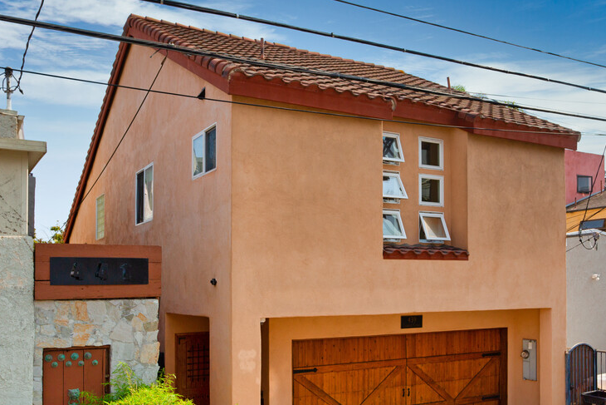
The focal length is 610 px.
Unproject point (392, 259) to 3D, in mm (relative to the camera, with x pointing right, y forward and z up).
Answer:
(1571, 10622, -992)

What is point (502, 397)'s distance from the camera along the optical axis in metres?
13.3

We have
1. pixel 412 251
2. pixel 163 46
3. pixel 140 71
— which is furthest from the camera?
pixel 140 71

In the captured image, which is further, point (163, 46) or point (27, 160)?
point (27, 160)

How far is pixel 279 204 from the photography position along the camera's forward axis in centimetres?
975

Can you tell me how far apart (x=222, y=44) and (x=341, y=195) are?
14.6ft

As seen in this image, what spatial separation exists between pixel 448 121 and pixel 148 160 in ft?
21.6

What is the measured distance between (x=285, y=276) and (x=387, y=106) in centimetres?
353

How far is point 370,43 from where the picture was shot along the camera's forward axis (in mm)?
7736

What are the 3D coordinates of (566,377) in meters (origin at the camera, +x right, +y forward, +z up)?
(5.53, 12.32, -3.66)

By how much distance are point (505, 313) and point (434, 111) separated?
4841mm

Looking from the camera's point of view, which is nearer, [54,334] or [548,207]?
[54,334]

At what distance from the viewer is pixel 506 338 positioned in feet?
43.9

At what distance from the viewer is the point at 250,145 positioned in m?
9.59

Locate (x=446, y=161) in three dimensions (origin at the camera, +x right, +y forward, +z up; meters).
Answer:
(2.92, 12.33, 0.83)

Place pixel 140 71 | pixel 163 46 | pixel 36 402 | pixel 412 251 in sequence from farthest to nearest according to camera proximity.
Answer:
pixel 140 71, pixel 412 251, pixel 36 402, pixel 163 46

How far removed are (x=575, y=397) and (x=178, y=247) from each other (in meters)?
8.79

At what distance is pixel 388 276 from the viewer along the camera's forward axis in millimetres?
10547

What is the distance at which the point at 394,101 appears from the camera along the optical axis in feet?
36.9

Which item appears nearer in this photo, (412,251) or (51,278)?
(51,278)

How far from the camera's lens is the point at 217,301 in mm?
9729

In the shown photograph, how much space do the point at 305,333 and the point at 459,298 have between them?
297cm

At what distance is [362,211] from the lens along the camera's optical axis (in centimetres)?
1039
